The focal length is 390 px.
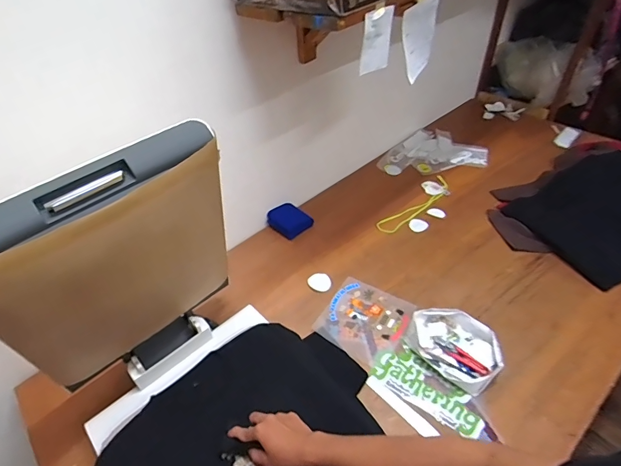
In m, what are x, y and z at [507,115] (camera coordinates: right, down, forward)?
(0.793, -0.478, 1.660)

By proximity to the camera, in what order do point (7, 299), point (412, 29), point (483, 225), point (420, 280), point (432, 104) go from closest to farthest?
point (7, 299) → point (412, 29) → point (420, 280) → point (483, 225) → point (432, 104)

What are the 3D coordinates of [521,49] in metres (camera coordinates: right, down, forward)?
(0.816, -0.715, 1.602)

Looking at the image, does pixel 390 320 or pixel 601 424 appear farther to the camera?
pixel 601 424

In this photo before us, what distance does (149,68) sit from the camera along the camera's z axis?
0.906 meters

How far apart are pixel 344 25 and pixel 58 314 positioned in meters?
0.667

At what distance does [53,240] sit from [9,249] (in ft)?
0.169

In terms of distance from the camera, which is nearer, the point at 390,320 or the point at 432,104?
the point at 390,320

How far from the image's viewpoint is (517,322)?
0.980m

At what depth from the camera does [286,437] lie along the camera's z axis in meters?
0.592

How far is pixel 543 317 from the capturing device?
99.2 cm

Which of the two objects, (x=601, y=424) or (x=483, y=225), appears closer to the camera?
(x=483, y=225)

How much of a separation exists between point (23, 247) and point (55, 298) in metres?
0.111

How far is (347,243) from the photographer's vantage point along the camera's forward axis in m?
1.156

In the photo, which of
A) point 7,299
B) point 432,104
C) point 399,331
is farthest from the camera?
point 432,104

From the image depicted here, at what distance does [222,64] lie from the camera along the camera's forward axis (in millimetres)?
940

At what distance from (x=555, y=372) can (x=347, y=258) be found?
0.533 m

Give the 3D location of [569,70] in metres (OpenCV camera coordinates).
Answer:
(0.939, -0.594, 1.520)

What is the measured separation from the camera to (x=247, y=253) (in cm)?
114.3

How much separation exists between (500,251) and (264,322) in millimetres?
717

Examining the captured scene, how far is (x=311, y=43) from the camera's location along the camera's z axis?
1.010 meters

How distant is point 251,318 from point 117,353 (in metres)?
0.294

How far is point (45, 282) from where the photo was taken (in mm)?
510
